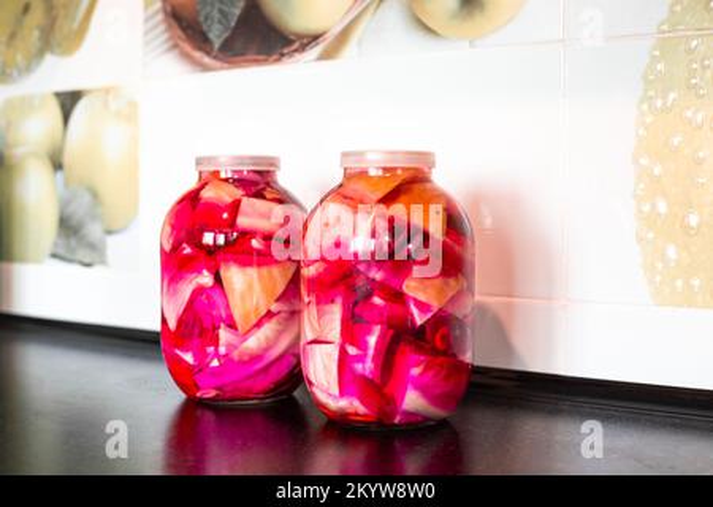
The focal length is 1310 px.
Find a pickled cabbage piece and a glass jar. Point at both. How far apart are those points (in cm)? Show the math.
Pickled cabbage piece: at (255, 355), depth ~ 123.5 cm
Glass jar: at (387, 295), depth ~ 113.5 cm
Offset across the image ~ 13.6 cm
Depth offset = 123.5 - 113.5 = 10.0 cm
Distance = sqrt(offset across the image**2 + depth offset**2) = sqrt(13.6**2 + 10.0**2) = 16.9 cm
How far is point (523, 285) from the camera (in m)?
1.313
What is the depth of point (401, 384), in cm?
113.5
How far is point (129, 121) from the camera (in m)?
1.616
